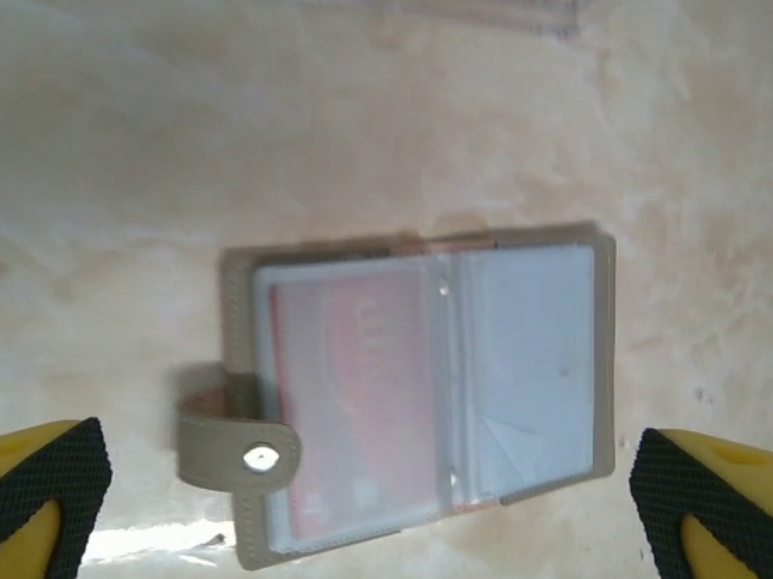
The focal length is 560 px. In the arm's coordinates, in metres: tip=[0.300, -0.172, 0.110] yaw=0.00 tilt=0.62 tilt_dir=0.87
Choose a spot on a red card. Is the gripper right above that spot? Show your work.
Red card: pixel (348, 402)
Spot straight below the gripper: (253, 359)
Error right in the image ~ 0.031 m
Error up in the image ~ -0.016 m
Image right, in the arm's axes = (cos(yaw), sin(yaw)) = (cos(0.00), sin(0.00)) = (1.000, 0.000)
Image up, in the arm's axes = (-sin(yaw), cos(yaw)) = (0.000, 1.000)
Move = error right * image right + error up * image up = 0.031 * (1.000, 0.000) + (-0.016) * (0.000, 1.000) = (0.031, -0.016) m
Goal = tip + move = (0.300, -0.172) + (0.031, -0.016) = (0.331, -0.188) m
Distance to move = sqrt(0.031**2 + (-0.016)**2) = 0.035 m
Lined up (within 0.02 m)? 0.035 >= 0.02, so no
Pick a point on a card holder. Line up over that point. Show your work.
Card holder: pixel (418, 388)
Spot straight below the gripper: (253, 359)
Error right in the image ~ 0.058 m
Error up in the image ~ -0.013 m
Image right, in the arm's axes = (cos(yaw), sin(yaw)) = (cos(0.00), sin(0.00)) = (1.000, 0.000)
Image up, in the arm's axes = (-sin(yaw), cos(yaw)) = (0.000, 1.000)
Move = error right * image right + error up * image up = 0.058 * (1.000, 0.000) + (-0.013) * (0.000, 1.000) = (0.058, -0.013) m
Goal = tip + move = (0.300, -0.172) + (0.058, -0.013) = (0.358, -0.185) m
Distance to move = sqrt(0.058**2 + (-0.013)**2) = 0.059 m
Lined up already (within 0.02 m)? 0.059 >= 0.02, so no
